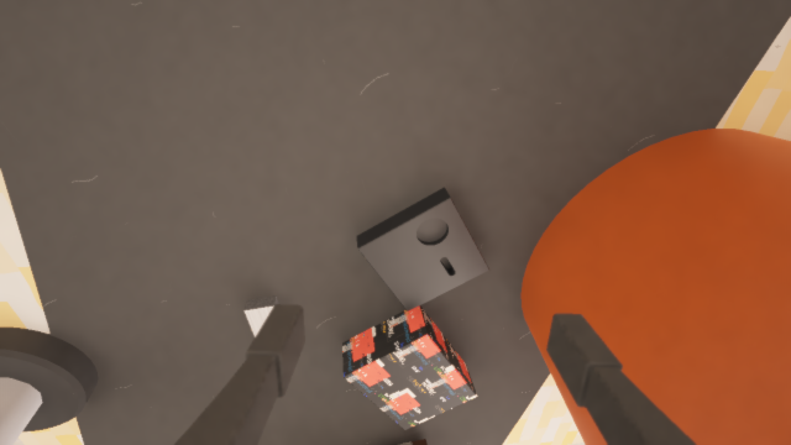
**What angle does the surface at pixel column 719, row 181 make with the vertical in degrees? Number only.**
4

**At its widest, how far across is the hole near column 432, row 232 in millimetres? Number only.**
21

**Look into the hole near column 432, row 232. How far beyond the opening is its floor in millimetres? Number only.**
4

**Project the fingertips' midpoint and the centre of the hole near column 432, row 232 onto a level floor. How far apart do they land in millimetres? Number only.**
53

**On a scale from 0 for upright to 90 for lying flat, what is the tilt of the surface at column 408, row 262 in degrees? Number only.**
90

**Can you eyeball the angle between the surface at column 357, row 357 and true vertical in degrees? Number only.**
0

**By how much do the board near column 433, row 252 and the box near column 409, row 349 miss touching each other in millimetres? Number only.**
11

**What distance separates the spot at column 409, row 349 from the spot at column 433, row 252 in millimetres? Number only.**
76

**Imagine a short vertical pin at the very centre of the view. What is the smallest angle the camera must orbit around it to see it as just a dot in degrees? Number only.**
33

